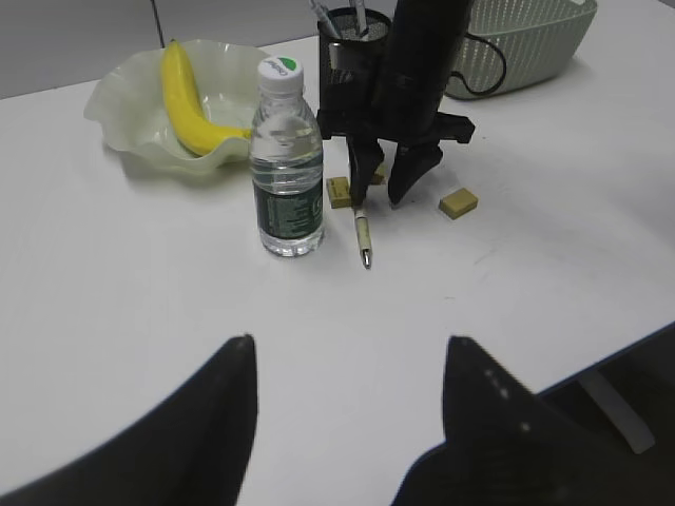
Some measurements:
Question: How wide does the hand have to open to take the bottle?
Answer: 0.055 m

Question: depth from camera for the banana
Answer: 0.522 m

Question: depth check: the bottle vs the grey pen at (360, 215), which is farther
Answer: the grey pen

